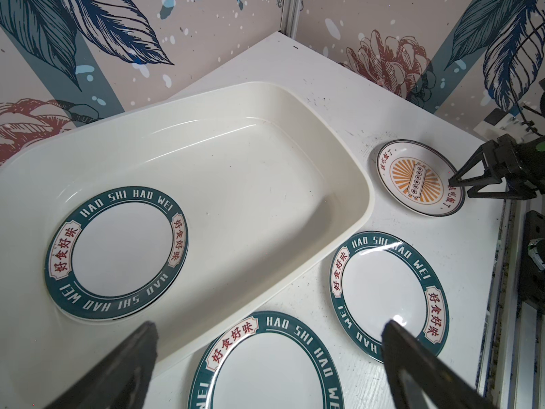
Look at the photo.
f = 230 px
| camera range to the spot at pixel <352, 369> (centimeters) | 31.0 |
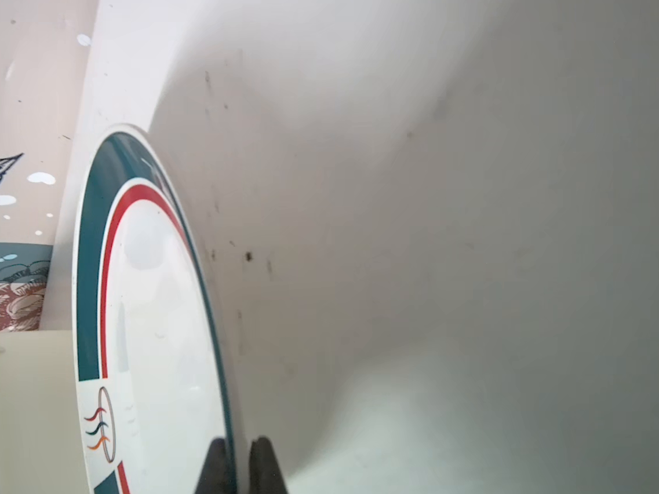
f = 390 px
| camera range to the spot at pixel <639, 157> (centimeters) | 7.9 |
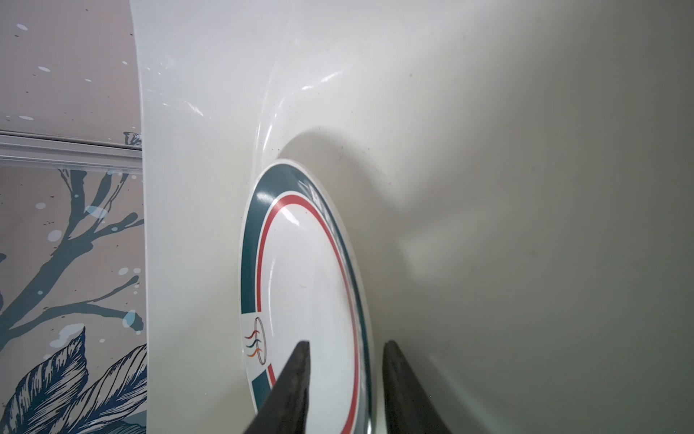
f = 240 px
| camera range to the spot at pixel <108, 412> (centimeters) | 44.7 |
